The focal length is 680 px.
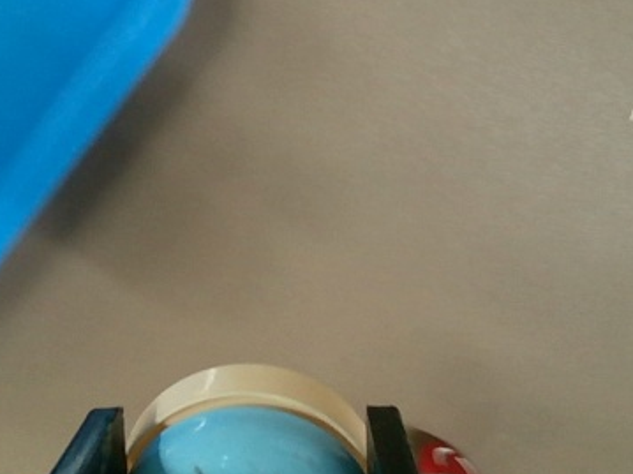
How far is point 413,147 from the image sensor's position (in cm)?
30.5

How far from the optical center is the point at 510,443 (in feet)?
1.17

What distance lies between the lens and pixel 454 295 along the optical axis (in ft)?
1.08

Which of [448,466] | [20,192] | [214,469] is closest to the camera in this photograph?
[214,469]

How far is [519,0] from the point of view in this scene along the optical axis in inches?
11.19

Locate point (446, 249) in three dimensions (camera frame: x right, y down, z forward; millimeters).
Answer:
(60, 5, 321)

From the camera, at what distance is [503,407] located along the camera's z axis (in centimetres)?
34.9

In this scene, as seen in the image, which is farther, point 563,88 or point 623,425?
point 623,425

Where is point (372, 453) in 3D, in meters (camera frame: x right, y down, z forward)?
(0.011, 0.043, 0.140)

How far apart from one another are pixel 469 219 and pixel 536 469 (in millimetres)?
141

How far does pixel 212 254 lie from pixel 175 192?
1.35 inches

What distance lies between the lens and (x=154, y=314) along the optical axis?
13.10 inches

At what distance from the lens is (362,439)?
15.7cm

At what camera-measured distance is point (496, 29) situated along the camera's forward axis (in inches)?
11.34

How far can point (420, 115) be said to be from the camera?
0.30 meters

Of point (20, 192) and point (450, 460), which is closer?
point (20, 192)

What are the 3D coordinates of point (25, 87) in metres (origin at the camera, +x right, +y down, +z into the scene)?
(-0.129, -0.066, 0.293)

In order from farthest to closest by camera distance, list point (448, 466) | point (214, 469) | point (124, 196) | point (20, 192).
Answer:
point (448, 466) > point (124, 196) > point (20, 192) > point (214, 469)

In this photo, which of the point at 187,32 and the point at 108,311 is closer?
the point at 187,32

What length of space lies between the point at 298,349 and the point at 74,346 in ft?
0.36

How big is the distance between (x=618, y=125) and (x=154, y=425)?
242 mm

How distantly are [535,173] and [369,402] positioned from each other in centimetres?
13.8

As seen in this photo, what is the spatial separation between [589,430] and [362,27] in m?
0.23
